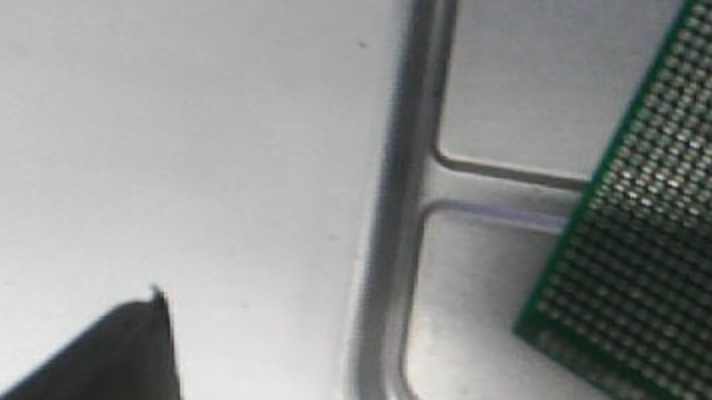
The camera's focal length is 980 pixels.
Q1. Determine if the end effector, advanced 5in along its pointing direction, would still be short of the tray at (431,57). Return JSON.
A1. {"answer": false}

